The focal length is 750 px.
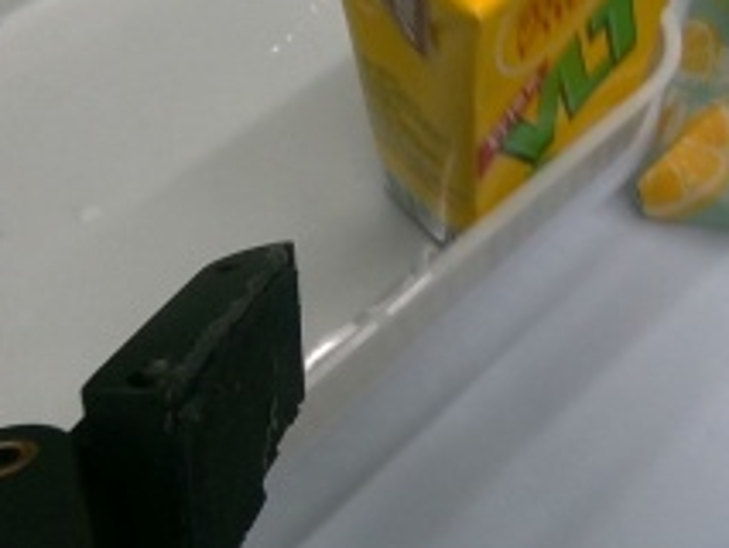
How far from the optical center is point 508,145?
0.526ft

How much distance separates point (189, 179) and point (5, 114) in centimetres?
7.0

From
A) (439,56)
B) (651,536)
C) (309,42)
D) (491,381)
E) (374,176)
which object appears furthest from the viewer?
(309,42)

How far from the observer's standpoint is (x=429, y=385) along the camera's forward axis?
205 millimetres

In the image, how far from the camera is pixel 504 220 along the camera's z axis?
0.600ft

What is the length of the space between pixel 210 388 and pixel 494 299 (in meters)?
0.146

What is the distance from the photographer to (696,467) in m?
0.185

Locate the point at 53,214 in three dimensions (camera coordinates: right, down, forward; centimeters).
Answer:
(-9.3, -1.9, 24.6)

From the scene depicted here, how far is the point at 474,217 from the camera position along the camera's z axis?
0.180 meters

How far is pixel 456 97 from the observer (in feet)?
0.460

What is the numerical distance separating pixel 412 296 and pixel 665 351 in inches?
3.03

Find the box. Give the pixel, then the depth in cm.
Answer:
(525, 22), 12.7 cm

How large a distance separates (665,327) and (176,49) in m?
0.185

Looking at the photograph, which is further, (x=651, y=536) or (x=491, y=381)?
(x=491, y=381)

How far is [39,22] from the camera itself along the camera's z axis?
278mm

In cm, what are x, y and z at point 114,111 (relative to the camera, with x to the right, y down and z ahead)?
(-8.0, -5.4, 25.8)

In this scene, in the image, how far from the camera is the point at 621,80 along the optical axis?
0.175 m

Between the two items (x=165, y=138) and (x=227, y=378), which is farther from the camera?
(x=165, y=138)
